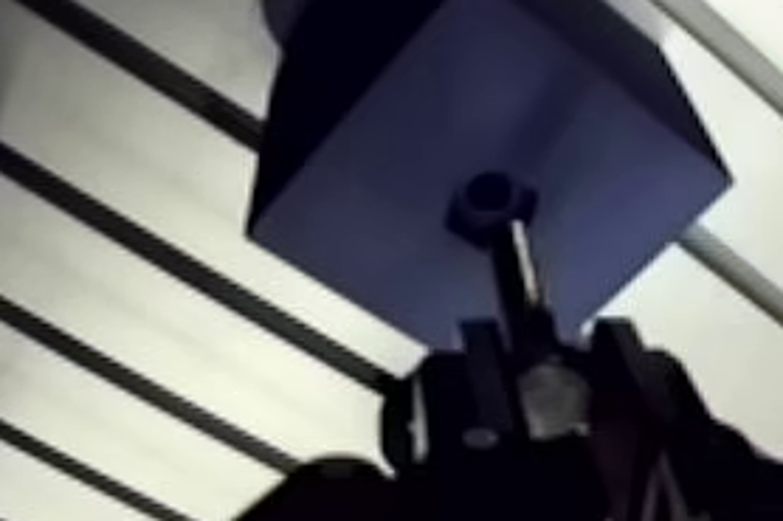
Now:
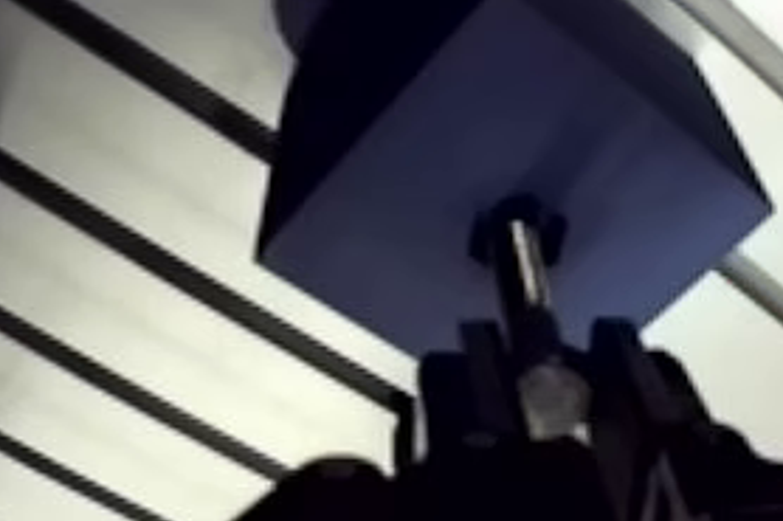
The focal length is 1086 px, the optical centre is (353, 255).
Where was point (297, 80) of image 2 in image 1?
[282, 70]
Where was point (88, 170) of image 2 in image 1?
[85, 161]
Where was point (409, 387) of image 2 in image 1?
[401, 374]
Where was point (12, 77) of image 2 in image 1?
[12, 72]
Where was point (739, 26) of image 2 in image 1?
[700, 13]
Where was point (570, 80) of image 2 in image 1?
[538, 61]
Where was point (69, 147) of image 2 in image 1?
[66, 139]
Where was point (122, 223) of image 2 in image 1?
[117, 213]
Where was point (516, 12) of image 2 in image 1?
out of view
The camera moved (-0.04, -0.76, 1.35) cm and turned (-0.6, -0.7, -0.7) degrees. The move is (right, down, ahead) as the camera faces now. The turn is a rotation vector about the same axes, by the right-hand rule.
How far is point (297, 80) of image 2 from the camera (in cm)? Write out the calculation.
Match in image 1: (282, 70)
Lens distortion: small
Without the rotation = (282, 70) rotated by (0.6, 0.7, 0.7) degrees = (298, 58)
Shift in y = 58 - 80 = -22 px
Pixels from centre = 58 - 255 = -197 px
Depth = (focal length · move down - pixels from centre · move ahead) / shift = (1086 · (-0.76) - (-197) · 1.35) / (-22) = (-825.36 - (-265.95)) / (-22) = -559.41 / (-22) = 25.4 cm
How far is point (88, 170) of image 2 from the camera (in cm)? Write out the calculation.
Match in image 1: (85, 161)
Lens distortion: small
Without the rotation = (85, 161) rotated by (0.6, 0.7, 0.7) degrees = (100, 147)
Shift in y = 147 - 170 = -23 px
Pixels from centre = 147 - 255 = -108 px
Depth = (focal length · move down - pixels from centre · move ahead) / shift = (1086 · (-0.76) - (-108) · 1.35) / (-23) = (-825.36 - (-145.8)) / (-23) = -679.56 / (-23) = 29.5 cm
